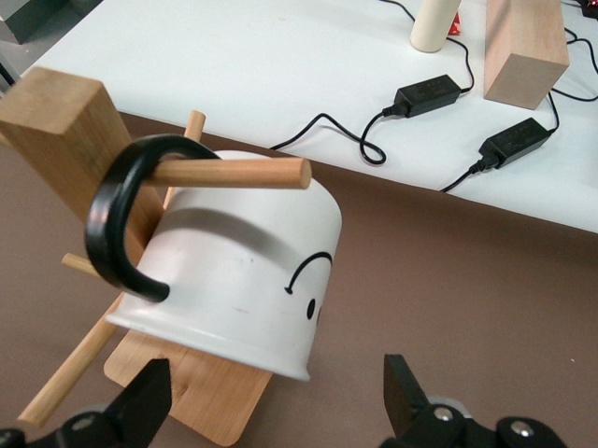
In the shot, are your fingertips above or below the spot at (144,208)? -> below
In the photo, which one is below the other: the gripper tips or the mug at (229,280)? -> the gripper tips
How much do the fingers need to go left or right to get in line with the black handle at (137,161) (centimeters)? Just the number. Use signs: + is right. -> -4.4
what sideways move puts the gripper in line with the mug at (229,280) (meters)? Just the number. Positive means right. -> -0.017
